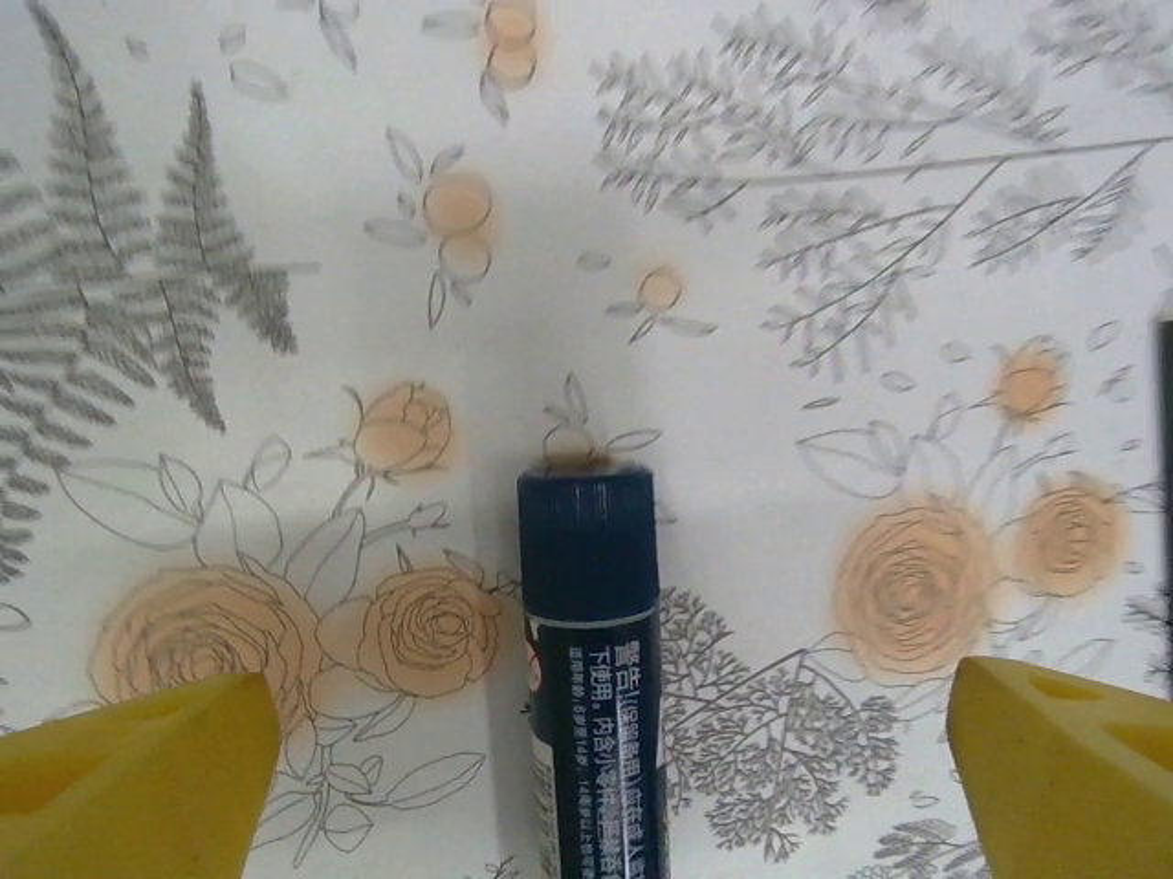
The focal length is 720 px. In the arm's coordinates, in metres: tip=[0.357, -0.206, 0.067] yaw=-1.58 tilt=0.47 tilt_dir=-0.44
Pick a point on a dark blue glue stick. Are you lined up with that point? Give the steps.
Dark blue glue stick: pixel (583, 517)
Where the gripper would land: (566, 632)
Error right in the picture ≈ 0.003 m
Error up in the picture ≈ 0.020 m
Picture right, in the arm's axes = (cos(yaw), sin(yaw)) = (cos(-1.58), sin(-1.58)) = (-0.009, -1.000)
Picture up, in the arm's axes = (-sin(yaw), cos(yaw)) = (1.000, -0.009)
Move = error right × picture right + error up × picture up = 0.003 × (-0.009, -1.000) + 0.020 × (1.000, -0.009) = (0.020, -0.003) m
Target = tip + move = (0.357, -0.206) + (0.020, -0.003) = (0.377, -0.209) m
Distance to move = √(0.020² + (-0.003)²) = 0.02022 m
Lined up (within 0.02 m)? 0.02022 ≥ 0.02, so no
